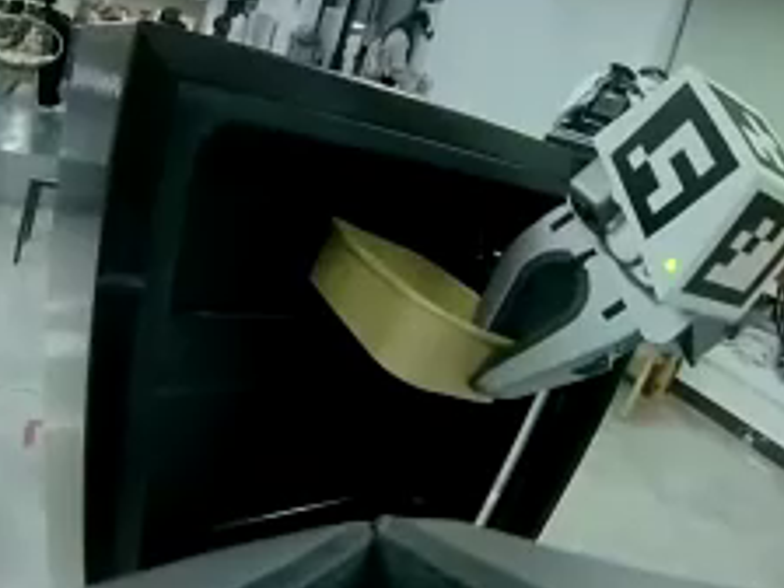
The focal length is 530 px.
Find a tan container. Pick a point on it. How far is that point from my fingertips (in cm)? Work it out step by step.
Where the fingertips would meet: pixel (410, 502), depth ≈ 11.0 cm
Tan container: pixel (400, 306), depth ≈ 28.8 cm
Ahead = object depth - fingertip depth = 28.8 - 11.0 = 17.8 cm
Right of the fingertips ≈ 0.7 cm
Down from the fingertips ≈ -2.8 cm
Distance = sqrt(ahead^2 + right^2 + down^2) = sqrt(17.8^2 + 0.7^2 + (-2.8)^2) = 18.0 cm
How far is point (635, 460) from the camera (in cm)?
206.9
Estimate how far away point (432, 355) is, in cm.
28.6
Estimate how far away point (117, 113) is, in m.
0.205
